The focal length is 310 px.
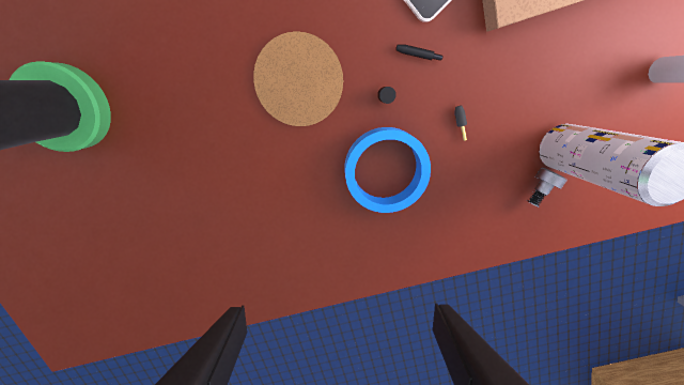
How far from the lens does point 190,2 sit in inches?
12.25

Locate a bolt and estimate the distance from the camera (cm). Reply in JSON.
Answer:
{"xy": [545, 185], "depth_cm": 36.7}

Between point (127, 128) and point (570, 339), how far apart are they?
1946mm

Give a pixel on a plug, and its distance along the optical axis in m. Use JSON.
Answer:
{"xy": [418, 51], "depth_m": 0.326}

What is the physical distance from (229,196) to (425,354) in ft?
4.848

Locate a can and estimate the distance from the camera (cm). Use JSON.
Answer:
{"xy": [618, 162], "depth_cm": 26.9}

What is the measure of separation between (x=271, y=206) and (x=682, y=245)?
186.6 centimetres

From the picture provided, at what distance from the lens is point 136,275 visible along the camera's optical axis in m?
0.409

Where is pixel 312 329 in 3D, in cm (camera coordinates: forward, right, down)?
(143.8, -13.5, 63.1)

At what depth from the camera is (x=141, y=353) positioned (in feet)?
4.734

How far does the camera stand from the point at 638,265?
139.3 cm

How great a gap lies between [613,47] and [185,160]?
493 mm

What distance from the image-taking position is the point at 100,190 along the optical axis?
0.370 meters

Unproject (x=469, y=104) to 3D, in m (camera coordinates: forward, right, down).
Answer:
(0.354, 0.144, -0.100)

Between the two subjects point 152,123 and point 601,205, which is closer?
point 152,123

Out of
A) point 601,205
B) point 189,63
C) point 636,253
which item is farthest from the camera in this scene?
point 636,253

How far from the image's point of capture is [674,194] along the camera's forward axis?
252mm

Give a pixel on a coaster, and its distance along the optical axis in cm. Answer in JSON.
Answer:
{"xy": [298, 78], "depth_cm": 33.4}

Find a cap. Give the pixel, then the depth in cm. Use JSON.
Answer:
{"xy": [387, 94], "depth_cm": 33.1}

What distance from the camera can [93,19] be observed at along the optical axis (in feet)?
1.026

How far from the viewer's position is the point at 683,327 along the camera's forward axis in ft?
4.990

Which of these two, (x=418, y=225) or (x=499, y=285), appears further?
(x=499, y=285)
